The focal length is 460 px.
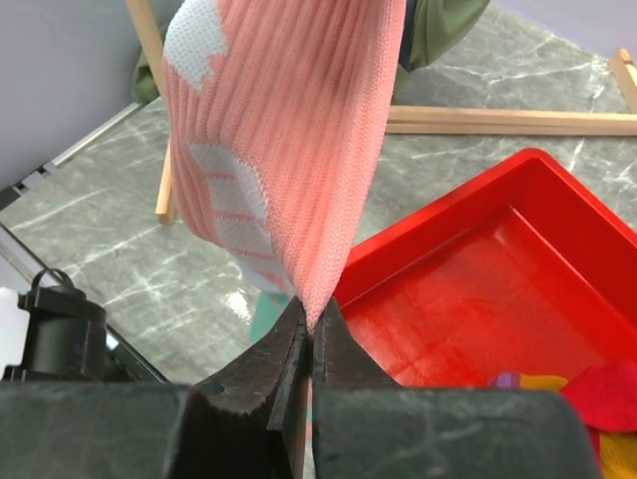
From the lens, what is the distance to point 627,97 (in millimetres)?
604

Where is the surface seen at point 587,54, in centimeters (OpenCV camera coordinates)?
(39.2, -26.8, 65.0)

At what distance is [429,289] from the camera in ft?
1.516

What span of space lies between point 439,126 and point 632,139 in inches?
10.06

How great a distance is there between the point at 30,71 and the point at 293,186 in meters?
0.516

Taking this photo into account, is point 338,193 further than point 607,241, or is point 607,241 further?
point 607,241

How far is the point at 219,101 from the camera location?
130 mm

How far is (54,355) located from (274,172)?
245mm

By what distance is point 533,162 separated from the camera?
456mm

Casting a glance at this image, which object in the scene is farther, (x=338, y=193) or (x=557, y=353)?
(x=557, y=353)

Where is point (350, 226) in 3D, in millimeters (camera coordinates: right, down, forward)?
(9, -4, 122)

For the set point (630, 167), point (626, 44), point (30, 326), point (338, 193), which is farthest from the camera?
point (626, 44)

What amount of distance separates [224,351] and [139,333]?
0.283 feet

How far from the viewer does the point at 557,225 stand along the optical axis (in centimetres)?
46.7

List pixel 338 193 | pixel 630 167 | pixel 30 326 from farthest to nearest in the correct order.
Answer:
pixel 630 167, pixel 30 326, pixel 338 193

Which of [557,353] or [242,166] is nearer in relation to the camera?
[242,166]

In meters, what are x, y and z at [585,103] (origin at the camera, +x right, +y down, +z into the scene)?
(0.360, -0.183, 0.602)

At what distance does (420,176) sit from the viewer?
1.764 ft

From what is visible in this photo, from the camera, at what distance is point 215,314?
451 millimetres

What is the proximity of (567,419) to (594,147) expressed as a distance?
640mm

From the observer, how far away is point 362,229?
1.646ft

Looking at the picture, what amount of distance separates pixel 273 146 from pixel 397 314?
349 millimetres

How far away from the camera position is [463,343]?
1.427 feet
